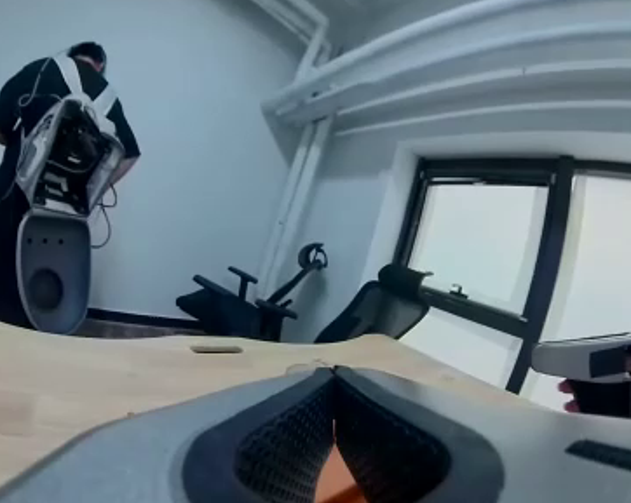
In camera coordinates, point 549,160 has a depth of 1.1 m.
Of point 272,154 and point 403,107, nearest the camera position is point 403,107.
In the depth comparison of point 276,225 and point 398,201, the closer one is point 398,201.
Point 450,46 is at a depth of 0.9 m.
Point 196,103 lies at roughly 1.7 m from the camera.
Measured point to point, point 276,225 and point 549,160 are 1.8 m apart.
